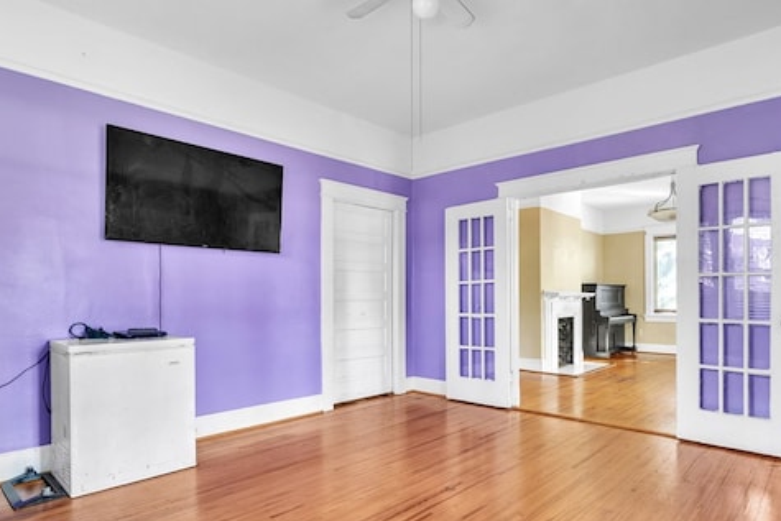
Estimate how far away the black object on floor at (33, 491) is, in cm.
270.0
